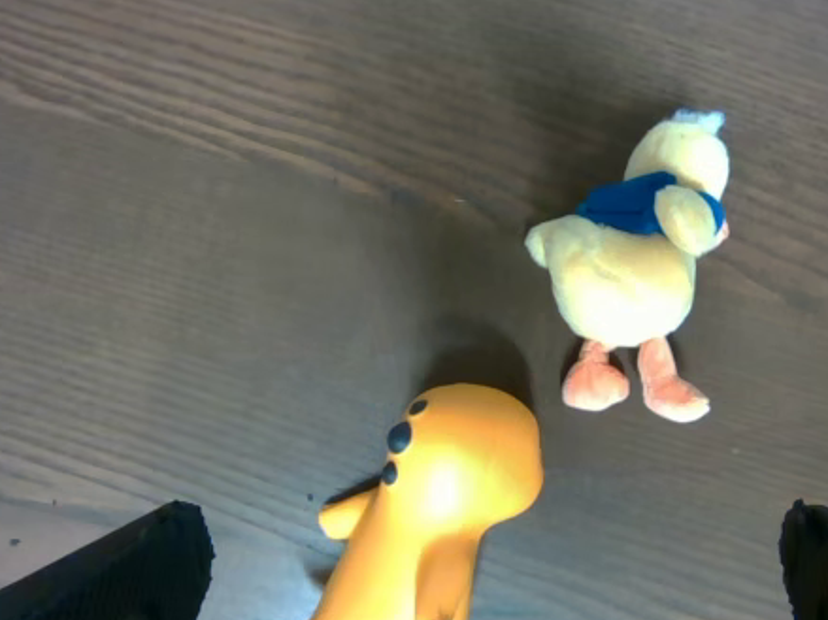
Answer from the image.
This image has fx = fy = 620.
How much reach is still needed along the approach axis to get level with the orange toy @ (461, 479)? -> That'd be 4.7 inches.
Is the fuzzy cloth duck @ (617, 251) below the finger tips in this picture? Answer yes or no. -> No.
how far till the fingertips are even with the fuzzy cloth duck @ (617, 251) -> About 6.9 inches along the axis.
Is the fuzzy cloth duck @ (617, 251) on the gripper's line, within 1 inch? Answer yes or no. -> no
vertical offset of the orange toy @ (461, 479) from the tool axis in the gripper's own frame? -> You'd move 3.6 inches down.
